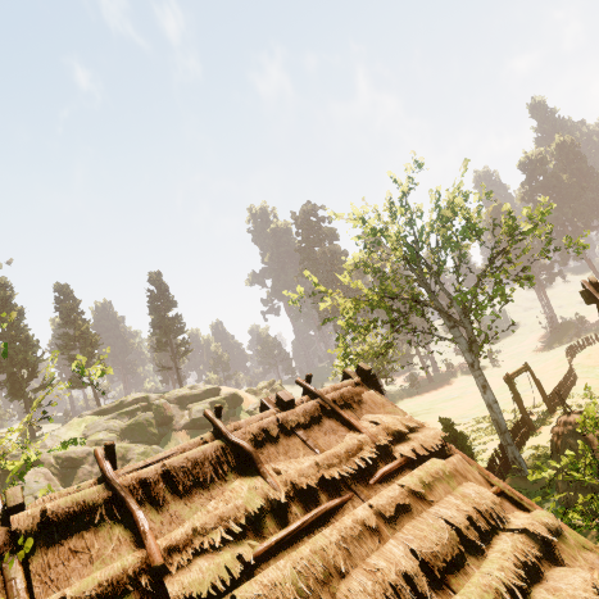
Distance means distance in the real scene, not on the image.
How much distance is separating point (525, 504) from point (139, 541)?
18.2ft

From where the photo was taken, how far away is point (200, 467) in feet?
20.3

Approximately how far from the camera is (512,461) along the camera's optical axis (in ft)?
64.7

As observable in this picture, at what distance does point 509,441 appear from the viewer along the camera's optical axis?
19.8 meters

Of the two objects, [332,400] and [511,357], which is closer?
[332,400]

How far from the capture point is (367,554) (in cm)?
517

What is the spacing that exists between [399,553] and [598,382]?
38.1 meters

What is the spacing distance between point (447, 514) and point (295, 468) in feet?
7.42

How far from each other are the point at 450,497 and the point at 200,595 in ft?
12.0

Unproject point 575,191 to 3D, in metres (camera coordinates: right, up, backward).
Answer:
(52.57, 20.31, -74.97)

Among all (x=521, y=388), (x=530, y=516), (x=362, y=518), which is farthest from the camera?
(x=521, y=388)

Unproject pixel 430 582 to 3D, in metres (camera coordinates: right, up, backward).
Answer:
(1.63, -3.50, -4.99)

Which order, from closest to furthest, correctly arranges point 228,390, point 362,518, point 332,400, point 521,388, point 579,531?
1. point 362,518
2. point 332,400
3. point 579,531
4. point 521,388
5. point 228,390

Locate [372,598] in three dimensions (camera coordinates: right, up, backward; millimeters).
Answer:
(836, -3368, -4592)

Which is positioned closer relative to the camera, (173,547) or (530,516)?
(173,547)

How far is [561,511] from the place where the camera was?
8.59 metres

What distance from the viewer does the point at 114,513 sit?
217 inches

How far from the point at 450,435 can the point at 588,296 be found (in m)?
10.7

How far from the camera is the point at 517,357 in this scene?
247ft

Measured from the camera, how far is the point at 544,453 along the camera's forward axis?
2075 cm

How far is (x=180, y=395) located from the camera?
149 ft

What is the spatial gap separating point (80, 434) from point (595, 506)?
1692 inches

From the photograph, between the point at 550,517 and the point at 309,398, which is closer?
the point at 550,517
